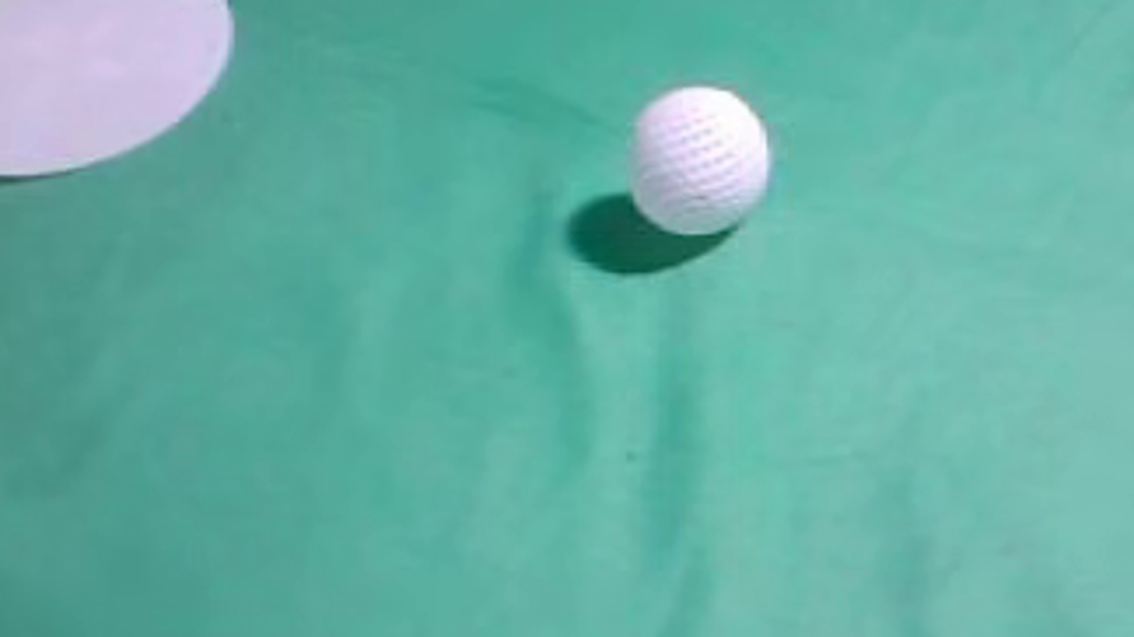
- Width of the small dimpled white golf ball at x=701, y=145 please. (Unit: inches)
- 1.5 inches
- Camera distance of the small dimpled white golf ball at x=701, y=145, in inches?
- 18.6 inches
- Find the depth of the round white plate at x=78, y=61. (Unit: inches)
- 25.5 inches
